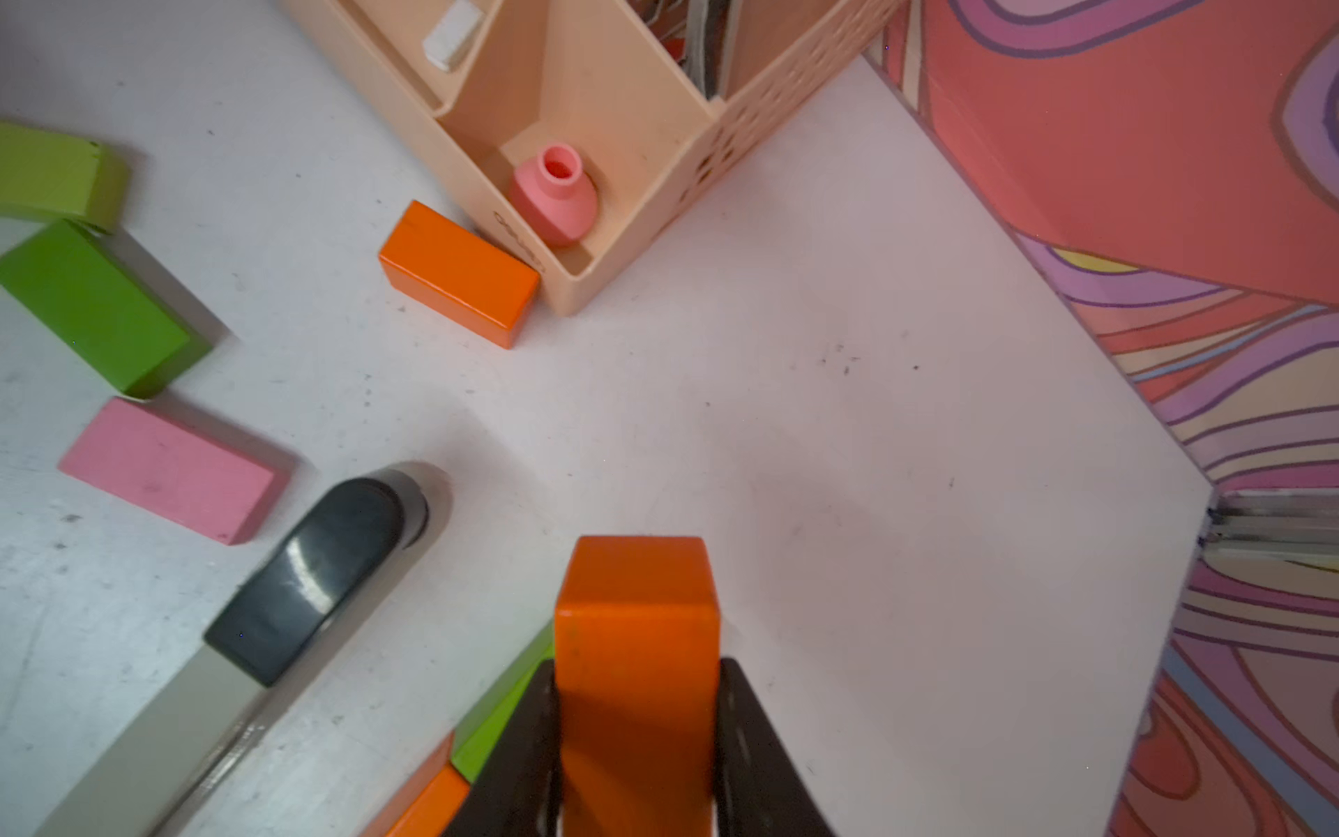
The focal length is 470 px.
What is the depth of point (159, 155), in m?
0.197
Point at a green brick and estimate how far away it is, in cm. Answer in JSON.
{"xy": [481, 727], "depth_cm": 17.7}
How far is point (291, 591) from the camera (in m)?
0.143
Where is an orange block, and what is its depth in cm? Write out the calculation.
Pixel: (639, 614)
Edges: (557, 687), (717, 687)
Apparent span = 717 - 557 = 160 px
Physical span ≈ 2.8 cm
Depth = focal length × physical span / apparent span = 470 × 2.8 / 160 = 8.2 cm
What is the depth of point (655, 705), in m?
0.082
